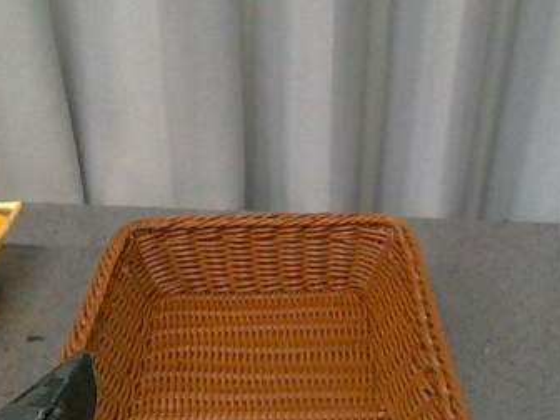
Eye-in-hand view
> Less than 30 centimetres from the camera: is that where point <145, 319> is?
no
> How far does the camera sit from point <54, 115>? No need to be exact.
65 centimetres
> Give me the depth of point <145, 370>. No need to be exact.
47 centimetres
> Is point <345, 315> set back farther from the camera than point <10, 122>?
no
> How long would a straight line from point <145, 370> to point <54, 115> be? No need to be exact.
30 centimetres
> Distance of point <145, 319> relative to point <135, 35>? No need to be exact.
26 centimetres
